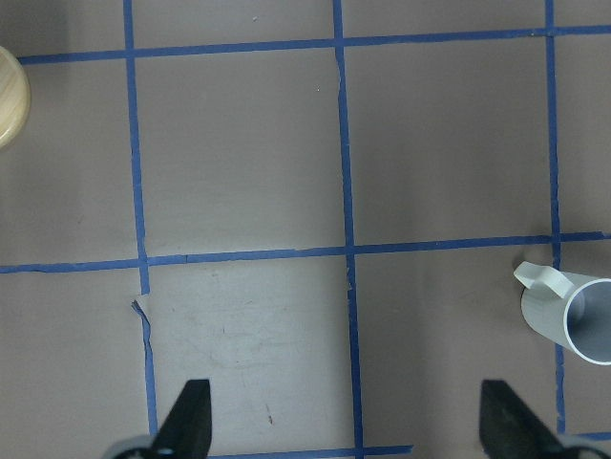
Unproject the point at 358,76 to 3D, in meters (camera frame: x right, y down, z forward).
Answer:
(0.050, -0.170, 0.494)

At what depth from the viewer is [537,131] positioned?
50.2 cm

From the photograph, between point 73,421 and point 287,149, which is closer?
point 287,149

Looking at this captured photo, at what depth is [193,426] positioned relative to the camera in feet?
0.404

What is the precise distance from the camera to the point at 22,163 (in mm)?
502

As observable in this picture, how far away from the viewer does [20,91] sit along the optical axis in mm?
461

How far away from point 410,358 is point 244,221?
0.835 feet

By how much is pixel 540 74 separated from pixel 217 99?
14.20 inches

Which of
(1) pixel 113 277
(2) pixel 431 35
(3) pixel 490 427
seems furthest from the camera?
(1) pixel 113 277

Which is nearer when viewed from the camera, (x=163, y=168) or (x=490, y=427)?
(x=490, y=427)

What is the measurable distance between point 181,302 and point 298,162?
21.3 centimetres

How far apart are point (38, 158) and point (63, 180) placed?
0.036 metres

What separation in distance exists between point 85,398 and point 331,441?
0.304 meters

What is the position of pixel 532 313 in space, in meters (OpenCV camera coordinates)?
(0.247, 0.094, 0.504)

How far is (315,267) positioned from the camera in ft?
1.705

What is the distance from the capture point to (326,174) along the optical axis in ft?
1.661

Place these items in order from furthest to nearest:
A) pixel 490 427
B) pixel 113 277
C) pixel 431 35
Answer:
pixel 113 277, pixel 431 35, pixel 490 427

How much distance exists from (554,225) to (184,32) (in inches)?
18.47

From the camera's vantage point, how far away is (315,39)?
1.603 ft

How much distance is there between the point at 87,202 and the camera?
507mm

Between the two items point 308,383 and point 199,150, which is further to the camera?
point 308,383

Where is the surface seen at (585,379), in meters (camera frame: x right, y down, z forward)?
(0.331, 0.181, 0.539)

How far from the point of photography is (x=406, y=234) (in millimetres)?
515
